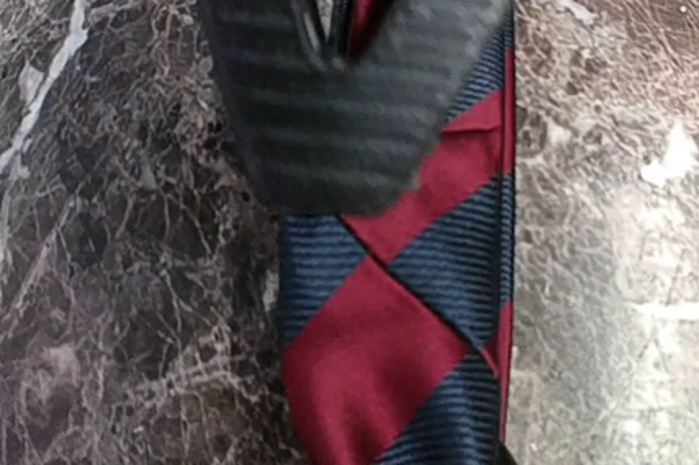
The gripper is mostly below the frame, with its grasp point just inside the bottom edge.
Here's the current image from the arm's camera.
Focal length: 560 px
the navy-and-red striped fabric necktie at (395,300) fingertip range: 0.04 metres
